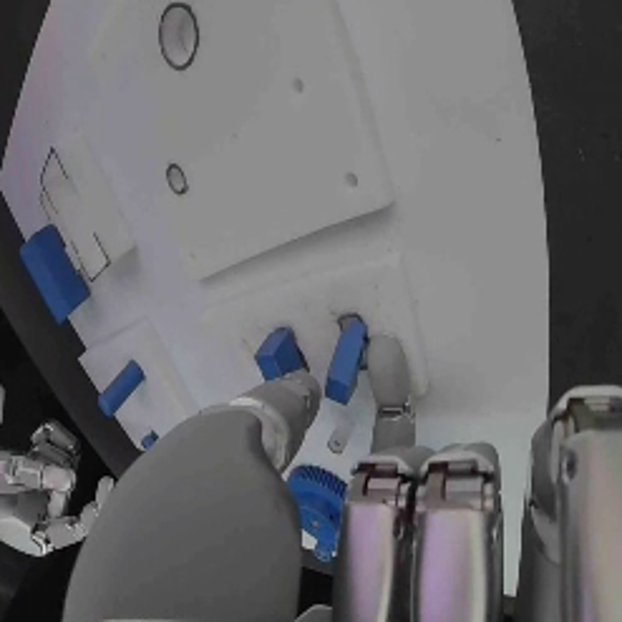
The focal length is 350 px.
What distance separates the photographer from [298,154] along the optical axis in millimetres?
122

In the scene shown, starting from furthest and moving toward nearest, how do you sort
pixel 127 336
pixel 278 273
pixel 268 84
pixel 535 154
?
1. pixel 127 336
2. pixel 278 273
3. pixel 268 84
4. pixel 535 154

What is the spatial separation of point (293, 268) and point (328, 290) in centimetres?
2.1

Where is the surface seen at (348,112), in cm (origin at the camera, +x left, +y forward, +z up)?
(-1.2, 10.8, 5.3)

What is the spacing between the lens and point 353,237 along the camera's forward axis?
0.441 ft

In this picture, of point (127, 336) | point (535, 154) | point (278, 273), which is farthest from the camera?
point (127, 336)

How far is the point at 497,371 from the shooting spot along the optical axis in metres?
0.13

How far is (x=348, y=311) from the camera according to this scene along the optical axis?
0.463 ft

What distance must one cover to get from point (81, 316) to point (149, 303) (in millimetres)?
127

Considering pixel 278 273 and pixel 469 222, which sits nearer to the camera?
pixel 469 222

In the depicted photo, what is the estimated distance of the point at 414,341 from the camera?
0.13m

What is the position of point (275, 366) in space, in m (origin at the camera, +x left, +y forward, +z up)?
(0.016, 0.150, -0.020)

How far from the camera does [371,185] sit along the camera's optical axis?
0.12 m

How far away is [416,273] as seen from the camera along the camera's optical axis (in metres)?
0.13

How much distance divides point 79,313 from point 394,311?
0.30 m

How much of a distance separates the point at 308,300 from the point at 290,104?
0.07 meters

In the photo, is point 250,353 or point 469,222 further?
point 250,353

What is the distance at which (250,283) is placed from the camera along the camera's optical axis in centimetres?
16.9

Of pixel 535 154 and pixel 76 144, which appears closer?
pixel 535 154

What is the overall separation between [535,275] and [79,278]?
29.9 centimetres

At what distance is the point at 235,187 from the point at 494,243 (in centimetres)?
10.1

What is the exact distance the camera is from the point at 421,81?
100mm

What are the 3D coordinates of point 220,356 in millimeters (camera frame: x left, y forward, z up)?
(55, 200, -21)
